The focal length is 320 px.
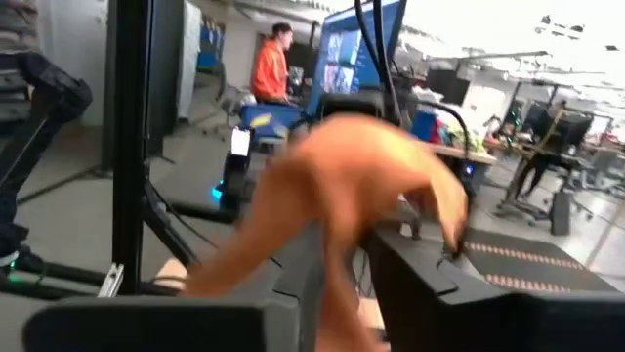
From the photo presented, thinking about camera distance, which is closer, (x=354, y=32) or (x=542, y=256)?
(x=354, y=32)

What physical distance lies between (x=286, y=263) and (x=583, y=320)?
0.052 meters

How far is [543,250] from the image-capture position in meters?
3.579

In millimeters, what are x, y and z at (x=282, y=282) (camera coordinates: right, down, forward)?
(-7, 21, 64)

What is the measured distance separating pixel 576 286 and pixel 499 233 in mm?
957

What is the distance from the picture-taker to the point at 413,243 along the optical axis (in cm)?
8.5

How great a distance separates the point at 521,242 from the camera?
3657 mm

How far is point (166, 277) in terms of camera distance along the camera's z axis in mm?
633

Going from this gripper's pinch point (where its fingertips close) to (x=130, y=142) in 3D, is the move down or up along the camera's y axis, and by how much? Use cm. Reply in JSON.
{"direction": "up", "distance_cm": 7.0}

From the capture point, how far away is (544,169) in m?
4.451

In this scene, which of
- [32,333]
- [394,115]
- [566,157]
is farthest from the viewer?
[566,157]

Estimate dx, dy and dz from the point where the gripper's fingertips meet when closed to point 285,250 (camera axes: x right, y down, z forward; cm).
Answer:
(-1.9, 0.0, -3.0)

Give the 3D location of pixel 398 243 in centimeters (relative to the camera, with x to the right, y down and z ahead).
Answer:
(2.2, 1.8, 8.6)

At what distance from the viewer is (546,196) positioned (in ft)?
15.006

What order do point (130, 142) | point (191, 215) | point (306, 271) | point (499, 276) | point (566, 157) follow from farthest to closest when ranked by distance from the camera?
1. point (566, 157)
2. point (499, 276)
3. point (191, 215)
4. point (130, 142)
5. point (306, 271)

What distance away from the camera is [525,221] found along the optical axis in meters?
4.392

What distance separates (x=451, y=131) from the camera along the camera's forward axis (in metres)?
2.438

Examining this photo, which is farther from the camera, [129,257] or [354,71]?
[354,71]

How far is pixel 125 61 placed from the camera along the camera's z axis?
414 millimetres

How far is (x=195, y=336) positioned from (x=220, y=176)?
43.65 inches

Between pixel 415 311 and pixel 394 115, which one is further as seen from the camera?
pixel 394 115

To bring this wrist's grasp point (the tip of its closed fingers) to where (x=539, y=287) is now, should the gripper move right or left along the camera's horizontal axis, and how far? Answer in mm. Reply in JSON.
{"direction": "right", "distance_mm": 1968}

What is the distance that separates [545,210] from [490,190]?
0.869m

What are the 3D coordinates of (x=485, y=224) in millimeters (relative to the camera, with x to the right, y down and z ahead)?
(2129, 590, 3988)

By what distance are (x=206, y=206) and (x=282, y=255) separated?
0.867 m

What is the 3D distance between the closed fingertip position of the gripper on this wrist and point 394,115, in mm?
166

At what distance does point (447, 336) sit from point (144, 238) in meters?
0.566
